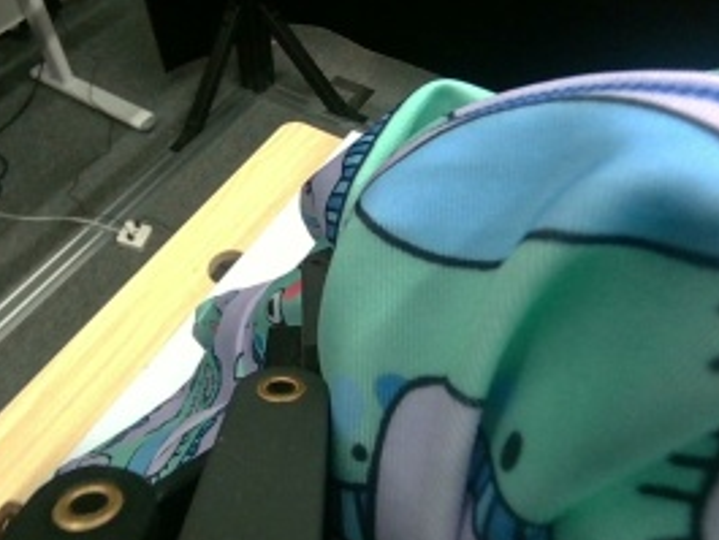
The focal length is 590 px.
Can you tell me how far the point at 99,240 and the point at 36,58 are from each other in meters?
0.896

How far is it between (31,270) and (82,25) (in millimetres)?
1106

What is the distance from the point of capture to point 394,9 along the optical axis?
5.136 ft

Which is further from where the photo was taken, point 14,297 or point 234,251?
point 14,297

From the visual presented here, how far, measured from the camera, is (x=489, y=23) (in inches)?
56.21

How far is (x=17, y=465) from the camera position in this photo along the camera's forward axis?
1.732 feet

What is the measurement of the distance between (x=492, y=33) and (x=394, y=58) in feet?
1.202

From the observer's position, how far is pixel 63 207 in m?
1.549

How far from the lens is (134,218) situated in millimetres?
1542

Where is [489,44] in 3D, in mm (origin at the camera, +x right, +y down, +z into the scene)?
(321, -560, 1473)

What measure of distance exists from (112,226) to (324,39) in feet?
2.892

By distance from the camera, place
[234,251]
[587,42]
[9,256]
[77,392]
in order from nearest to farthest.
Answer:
[77,392] < [234,251] < [587,42] < [9,256]

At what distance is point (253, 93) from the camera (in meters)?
1.858

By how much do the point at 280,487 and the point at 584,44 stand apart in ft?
4.790

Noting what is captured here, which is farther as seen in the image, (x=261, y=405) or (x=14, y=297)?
(x=14, y=297)

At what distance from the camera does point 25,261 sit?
1.441 meters

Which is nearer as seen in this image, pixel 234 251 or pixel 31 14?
pixel 234 251

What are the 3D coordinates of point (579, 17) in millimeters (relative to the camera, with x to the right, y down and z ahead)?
(472, -545, 1289)

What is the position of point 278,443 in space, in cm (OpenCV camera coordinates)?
(-1.0, 2.1, 7.0)

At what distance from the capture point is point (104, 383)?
578mm

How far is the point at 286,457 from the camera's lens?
68 millimetres

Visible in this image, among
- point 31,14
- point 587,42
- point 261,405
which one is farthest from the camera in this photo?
point 31,14

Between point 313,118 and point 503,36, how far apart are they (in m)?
0.626
